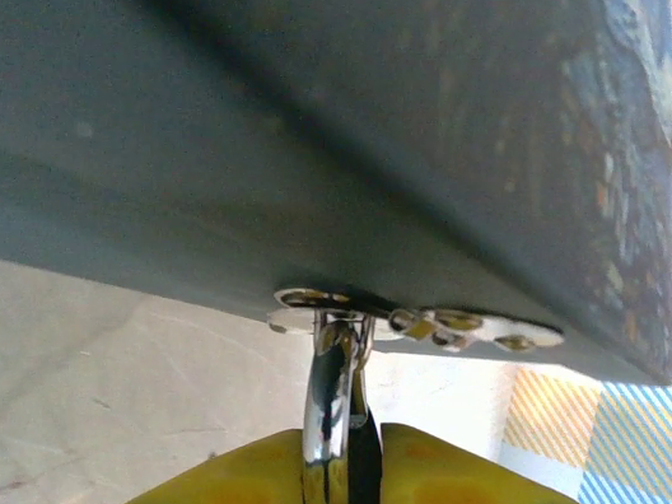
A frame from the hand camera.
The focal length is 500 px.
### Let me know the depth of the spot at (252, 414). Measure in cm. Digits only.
17.1

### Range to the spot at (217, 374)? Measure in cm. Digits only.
15.4

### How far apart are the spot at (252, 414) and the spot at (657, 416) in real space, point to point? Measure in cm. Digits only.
49.4

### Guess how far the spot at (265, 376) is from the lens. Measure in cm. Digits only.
17.3

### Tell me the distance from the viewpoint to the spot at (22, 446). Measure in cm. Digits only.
10.7

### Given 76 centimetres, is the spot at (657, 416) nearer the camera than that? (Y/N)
Y

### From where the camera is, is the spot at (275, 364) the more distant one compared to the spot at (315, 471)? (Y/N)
Y

